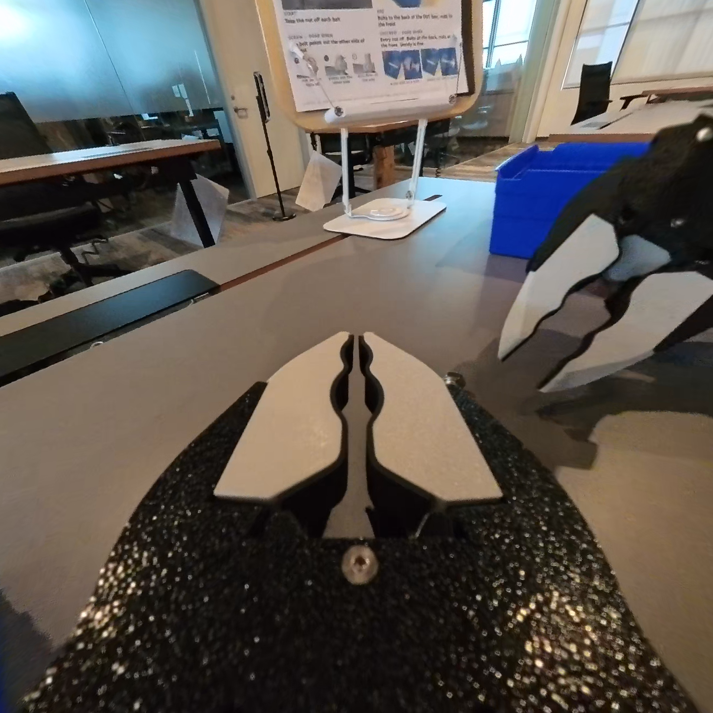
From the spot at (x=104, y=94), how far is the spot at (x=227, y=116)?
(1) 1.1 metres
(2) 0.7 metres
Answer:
1
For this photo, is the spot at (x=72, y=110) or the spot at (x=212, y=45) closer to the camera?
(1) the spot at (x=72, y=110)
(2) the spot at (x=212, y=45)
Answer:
1
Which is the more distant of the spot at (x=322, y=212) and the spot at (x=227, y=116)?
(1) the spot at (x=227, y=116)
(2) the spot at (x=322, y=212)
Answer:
1
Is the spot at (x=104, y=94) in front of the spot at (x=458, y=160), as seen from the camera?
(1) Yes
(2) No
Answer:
1
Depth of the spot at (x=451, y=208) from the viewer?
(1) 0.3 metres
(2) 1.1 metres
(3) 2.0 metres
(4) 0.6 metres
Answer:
4
